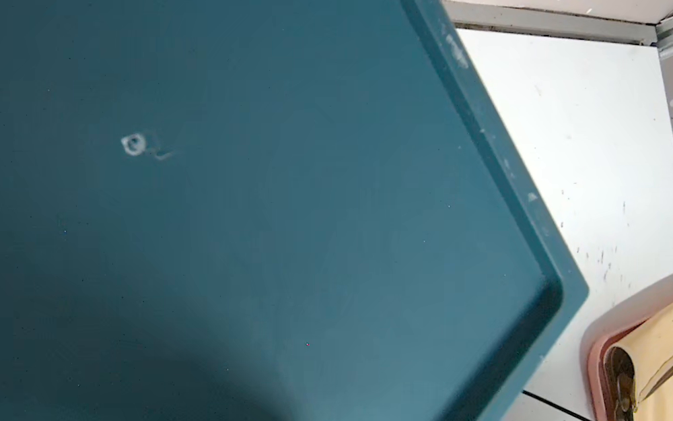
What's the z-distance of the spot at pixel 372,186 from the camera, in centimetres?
approx. 11.5 centimetres

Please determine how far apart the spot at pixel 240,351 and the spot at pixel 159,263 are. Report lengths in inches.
approx. 0.9 inches

